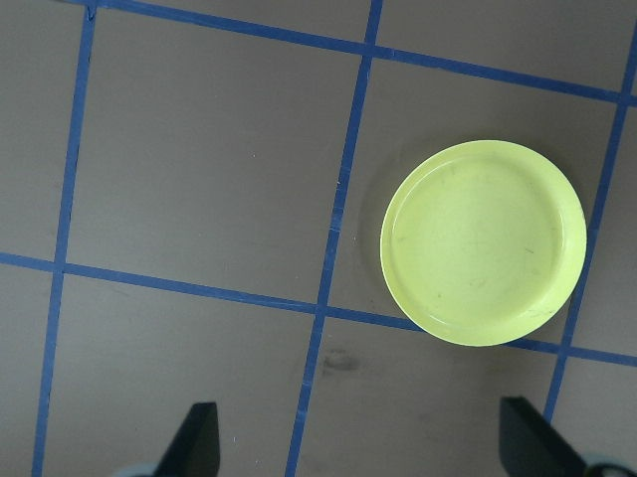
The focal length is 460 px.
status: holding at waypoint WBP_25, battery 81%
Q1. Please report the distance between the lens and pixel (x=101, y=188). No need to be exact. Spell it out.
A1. Sixteen inches

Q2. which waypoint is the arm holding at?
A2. WBP_25

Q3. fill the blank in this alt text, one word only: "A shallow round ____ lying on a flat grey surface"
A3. plate

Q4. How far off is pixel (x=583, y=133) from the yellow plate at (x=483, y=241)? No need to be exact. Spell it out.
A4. Five inches

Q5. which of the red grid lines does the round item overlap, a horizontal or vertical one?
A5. Horizontal, but the lines are blue

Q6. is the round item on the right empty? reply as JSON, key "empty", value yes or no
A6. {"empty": "yes"}

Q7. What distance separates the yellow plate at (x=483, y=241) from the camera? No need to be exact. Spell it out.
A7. Sixteen inches

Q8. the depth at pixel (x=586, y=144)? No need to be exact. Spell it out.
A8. Sixteen inches

